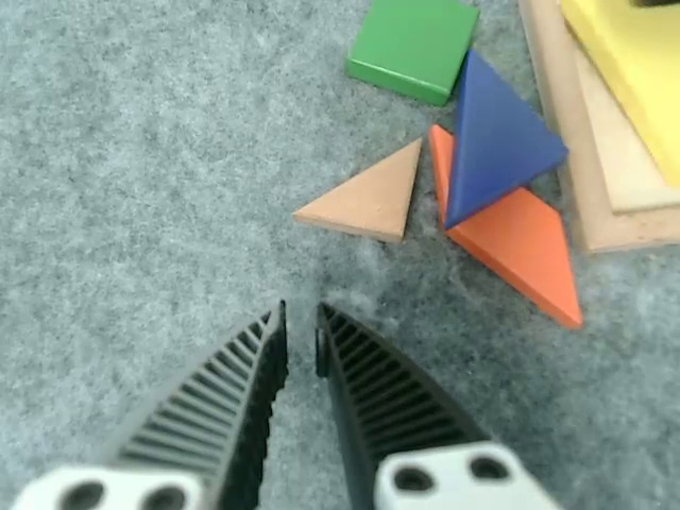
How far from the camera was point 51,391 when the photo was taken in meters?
0.152

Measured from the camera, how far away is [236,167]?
164 mm

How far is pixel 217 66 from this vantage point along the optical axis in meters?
0.173

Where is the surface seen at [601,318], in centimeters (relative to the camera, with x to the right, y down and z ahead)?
(8.0, 1.8, 14.6)

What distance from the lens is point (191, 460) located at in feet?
0.260

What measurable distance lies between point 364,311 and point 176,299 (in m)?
0.061

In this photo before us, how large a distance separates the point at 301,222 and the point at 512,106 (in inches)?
2.99

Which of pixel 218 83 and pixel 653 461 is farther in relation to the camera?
pixel 218 83

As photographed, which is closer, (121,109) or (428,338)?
(428,338)

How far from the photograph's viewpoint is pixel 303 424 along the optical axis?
144 millimetres

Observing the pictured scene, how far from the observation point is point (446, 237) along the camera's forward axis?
0.506ft

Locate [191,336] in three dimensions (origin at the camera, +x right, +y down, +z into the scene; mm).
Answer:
(-47, 25, 153)

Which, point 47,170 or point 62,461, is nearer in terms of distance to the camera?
point 62,461

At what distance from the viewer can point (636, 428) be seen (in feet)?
0.455

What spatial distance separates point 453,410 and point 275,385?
47mm

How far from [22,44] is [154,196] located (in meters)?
0.082

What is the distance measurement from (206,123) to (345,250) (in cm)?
6.7

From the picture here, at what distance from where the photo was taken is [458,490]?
6.9cm

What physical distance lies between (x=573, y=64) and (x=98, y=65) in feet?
0.539

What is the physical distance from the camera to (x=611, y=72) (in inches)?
6.05

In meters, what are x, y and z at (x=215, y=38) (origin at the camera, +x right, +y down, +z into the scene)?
(-0.045, -0.080, 0.175)
